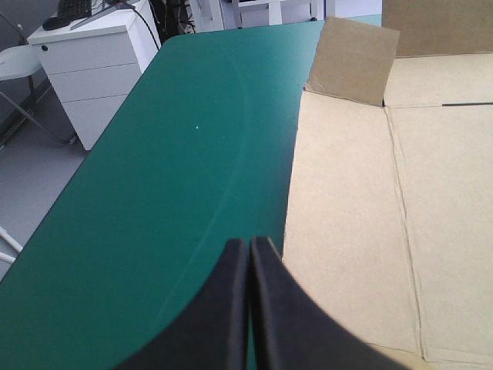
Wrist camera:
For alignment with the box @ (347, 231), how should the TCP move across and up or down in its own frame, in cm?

8.9 right; 9.8 down

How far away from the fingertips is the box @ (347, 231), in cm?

22.9

